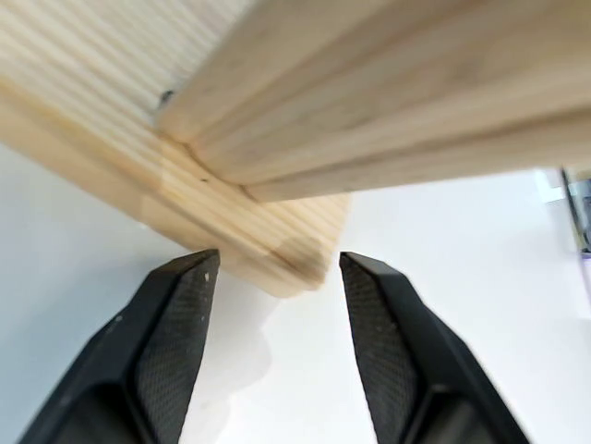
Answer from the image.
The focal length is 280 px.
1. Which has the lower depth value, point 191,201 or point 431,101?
Point 431,101.
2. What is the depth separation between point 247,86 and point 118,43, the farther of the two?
2.2 cm.
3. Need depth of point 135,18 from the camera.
8.8 cm.
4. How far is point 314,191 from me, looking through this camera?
9.2 cm.
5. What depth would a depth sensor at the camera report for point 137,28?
8.8 cm.
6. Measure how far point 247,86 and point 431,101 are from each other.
3.7 cm.
